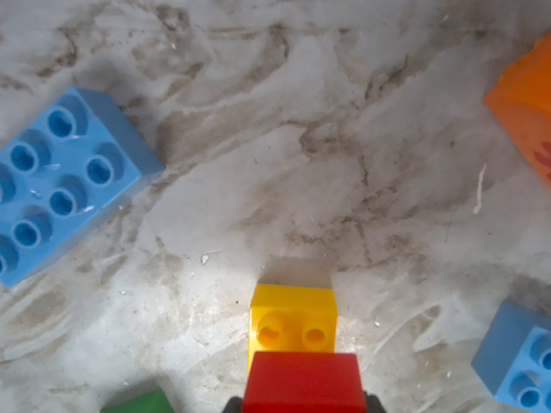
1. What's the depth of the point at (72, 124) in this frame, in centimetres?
Approx. 11.1 cm.
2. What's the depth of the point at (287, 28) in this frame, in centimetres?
Approx. 11.7 cm.
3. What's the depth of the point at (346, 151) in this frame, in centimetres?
Approx. 12.3 cm.
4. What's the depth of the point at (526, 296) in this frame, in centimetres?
Approx. 12.8 cm.
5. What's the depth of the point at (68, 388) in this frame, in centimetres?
Approx. 15.2 cm.
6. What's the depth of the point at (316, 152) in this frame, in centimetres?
Approx. 12.4 cm.
